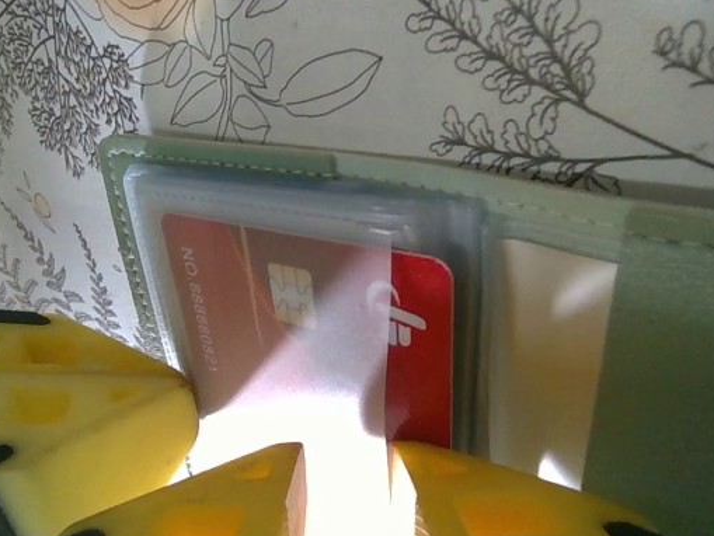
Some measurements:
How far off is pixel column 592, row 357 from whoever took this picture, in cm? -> Looks like 7.4 cm.
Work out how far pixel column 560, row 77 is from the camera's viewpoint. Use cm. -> 6.5 cm or so.
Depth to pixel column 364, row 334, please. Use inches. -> Somewhere near 3.3 in.
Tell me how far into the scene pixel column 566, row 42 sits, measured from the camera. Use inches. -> Depth: 2.5 in.
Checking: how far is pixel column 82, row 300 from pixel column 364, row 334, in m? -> Straight line: 0.115 m.
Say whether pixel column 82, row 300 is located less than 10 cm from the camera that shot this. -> No
